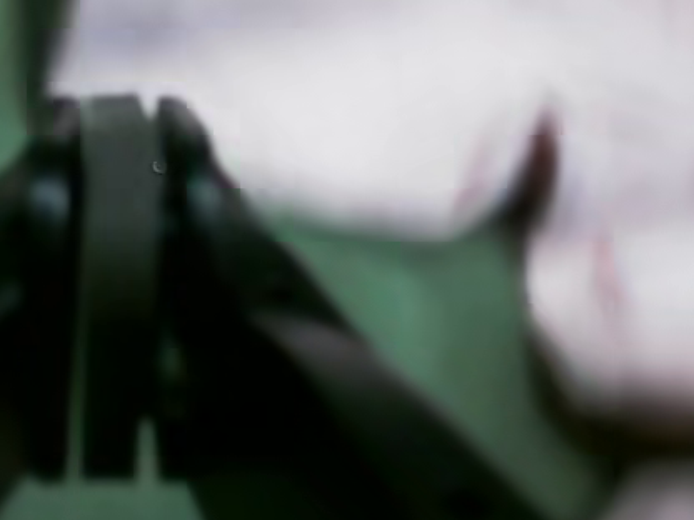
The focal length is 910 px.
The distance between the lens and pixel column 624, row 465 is 22.2 cm.
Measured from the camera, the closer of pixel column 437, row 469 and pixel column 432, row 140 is pixel column 437, row 469.
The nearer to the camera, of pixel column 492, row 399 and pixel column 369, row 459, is pixel column 369, row 459.
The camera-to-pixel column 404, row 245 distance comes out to 20.5 cm.
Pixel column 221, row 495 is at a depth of 9.2 cm.
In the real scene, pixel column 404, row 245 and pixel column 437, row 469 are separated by 13.8 cm, point to point.
